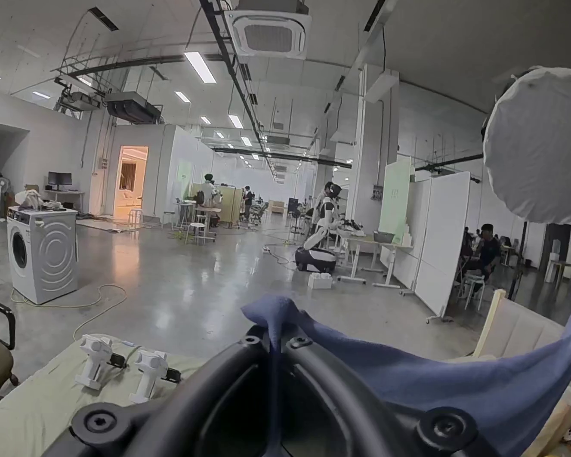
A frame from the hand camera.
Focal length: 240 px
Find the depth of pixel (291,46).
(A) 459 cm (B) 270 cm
(B)
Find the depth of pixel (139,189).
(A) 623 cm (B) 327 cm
(A)
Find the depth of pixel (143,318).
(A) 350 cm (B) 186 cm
(B)
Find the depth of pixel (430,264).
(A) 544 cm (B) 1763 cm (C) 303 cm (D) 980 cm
(C)
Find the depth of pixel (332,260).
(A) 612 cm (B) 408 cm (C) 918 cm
(B)
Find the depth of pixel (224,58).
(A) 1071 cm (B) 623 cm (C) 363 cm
(C)
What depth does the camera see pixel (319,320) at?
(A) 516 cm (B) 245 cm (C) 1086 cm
(B)
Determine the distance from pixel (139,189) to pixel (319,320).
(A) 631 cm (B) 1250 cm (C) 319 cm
(A)
